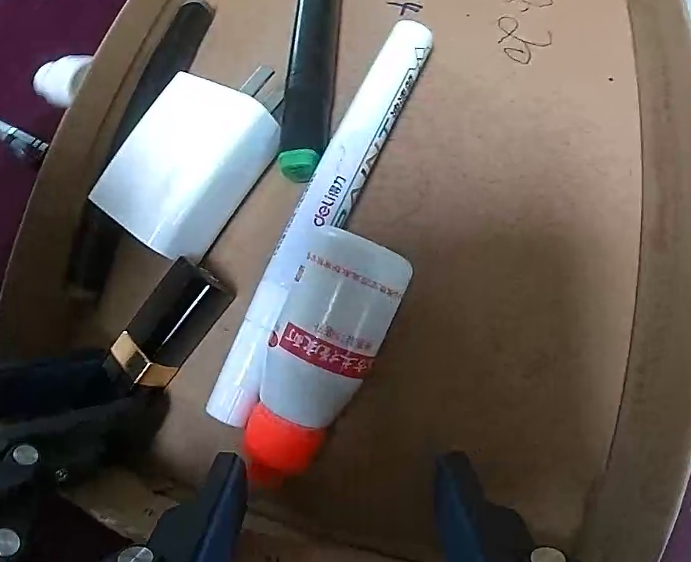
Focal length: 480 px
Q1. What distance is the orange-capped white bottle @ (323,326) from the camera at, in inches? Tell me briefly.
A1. The depth is 4.5 inches.

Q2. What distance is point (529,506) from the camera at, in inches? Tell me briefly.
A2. The depth is 4.5 inches.

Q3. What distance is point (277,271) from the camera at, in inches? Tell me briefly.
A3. The depth is 5.3 inches.

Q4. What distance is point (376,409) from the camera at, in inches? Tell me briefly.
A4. The depth is 5.1 inches.

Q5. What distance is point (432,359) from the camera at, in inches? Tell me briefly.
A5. The depth is 5.1 inches.

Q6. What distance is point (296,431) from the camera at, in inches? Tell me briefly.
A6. The depth is 4.6 inches.

